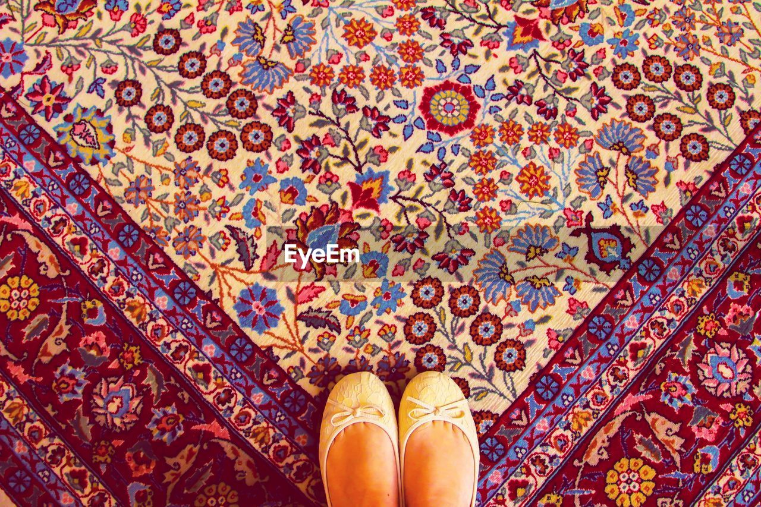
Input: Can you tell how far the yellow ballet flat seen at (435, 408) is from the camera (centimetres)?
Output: Depth: 61.2cm.
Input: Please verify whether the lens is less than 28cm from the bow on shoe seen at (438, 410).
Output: No.
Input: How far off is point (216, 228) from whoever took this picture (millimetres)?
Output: About 648mm from the camera.
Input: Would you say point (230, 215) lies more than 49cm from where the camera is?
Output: Yes.
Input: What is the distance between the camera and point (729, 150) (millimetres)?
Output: Depth: 672mm.
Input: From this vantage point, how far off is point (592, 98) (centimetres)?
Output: Roughly 67.9cm from the viewpoint.
